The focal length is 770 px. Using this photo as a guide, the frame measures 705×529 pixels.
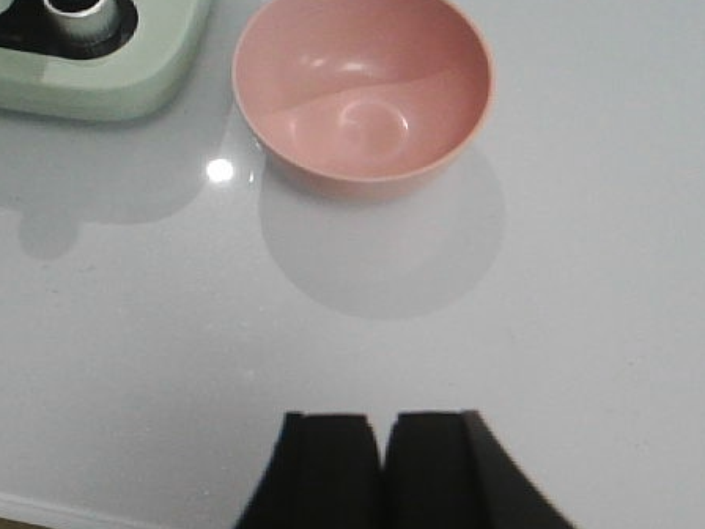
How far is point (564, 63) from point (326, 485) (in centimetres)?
43.6

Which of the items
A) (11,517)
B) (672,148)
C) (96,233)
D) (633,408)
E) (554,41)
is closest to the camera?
(11,517)

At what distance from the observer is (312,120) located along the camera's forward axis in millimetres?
437

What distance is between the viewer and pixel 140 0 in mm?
408

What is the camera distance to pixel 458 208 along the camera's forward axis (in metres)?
0.431

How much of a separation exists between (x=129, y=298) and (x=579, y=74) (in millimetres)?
297

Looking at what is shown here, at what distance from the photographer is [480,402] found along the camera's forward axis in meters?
0.382

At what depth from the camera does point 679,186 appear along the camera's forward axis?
0.443 meters

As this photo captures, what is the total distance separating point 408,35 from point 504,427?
224mm

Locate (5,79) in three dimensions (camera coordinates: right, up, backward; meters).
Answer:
(-0.169, 0.090, -0.384)

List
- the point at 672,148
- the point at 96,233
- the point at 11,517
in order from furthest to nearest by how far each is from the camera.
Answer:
the point at 672,148, the point at 96,233, the point at 11,517

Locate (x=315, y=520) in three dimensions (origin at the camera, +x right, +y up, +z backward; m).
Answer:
(-0.004, -0.028, -0.087)

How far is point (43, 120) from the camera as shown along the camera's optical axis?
444 mm

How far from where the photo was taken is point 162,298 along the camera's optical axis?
0.400 metres

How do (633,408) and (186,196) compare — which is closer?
(633,408)

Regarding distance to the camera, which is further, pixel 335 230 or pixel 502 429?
pixel 335 230

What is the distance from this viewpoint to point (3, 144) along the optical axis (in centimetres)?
43.6

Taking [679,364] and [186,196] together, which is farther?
[186,196]

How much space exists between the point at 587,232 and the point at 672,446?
0.396 ft

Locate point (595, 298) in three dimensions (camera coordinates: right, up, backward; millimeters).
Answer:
(129, -18, -409)

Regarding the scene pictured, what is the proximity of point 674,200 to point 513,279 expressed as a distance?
0.109 meters

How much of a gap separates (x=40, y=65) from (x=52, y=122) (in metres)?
0.063

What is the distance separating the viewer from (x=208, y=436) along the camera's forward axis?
0.370m
